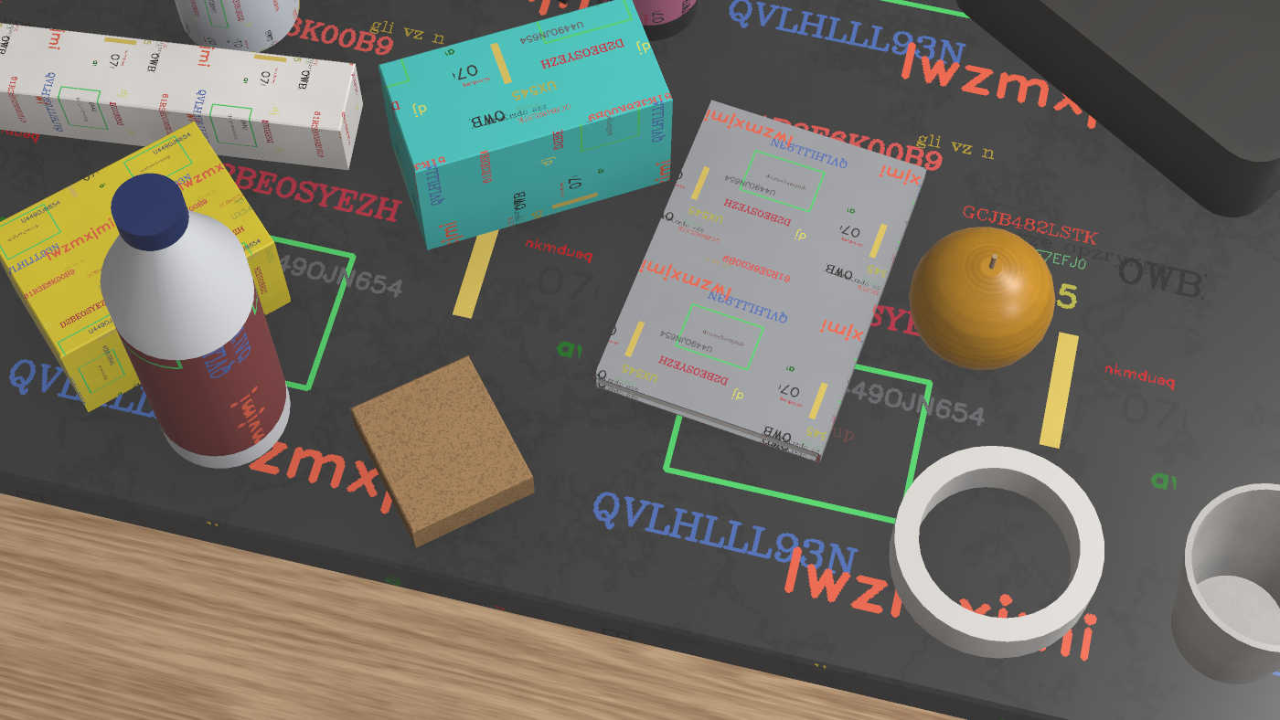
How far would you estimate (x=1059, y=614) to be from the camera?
103.2 centimetres

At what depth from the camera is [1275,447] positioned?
43.17 inches

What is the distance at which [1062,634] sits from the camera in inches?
41.27

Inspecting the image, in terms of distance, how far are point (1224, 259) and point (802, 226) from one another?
21.8 cm

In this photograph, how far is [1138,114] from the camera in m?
1.15

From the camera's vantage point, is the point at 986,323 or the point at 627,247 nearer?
the point at 986,323

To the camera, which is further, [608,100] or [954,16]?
[954,16]

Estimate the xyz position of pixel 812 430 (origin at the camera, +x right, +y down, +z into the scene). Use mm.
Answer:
(84, 35, 1086)

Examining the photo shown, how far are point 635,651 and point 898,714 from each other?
24.5cm

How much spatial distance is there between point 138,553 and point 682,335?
1.10 m

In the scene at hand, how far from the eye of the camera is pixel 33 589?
2.06m

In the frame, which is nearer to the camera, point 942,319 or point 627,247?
point 942,319

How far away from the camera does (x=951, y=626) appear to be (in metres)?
1.03

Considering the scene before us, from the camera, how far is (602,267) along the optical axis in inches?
44.81

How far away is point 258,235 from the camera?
3.522 ft

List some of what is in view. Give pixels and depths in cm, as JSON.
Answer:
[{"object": "box", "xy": [442, 450], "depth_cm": 107.0}]

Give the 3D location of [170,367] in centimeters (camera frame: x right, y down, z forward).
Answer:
(-20.8, 0.3, 98.7)

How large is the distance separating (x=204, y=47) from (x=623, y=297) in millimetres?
253
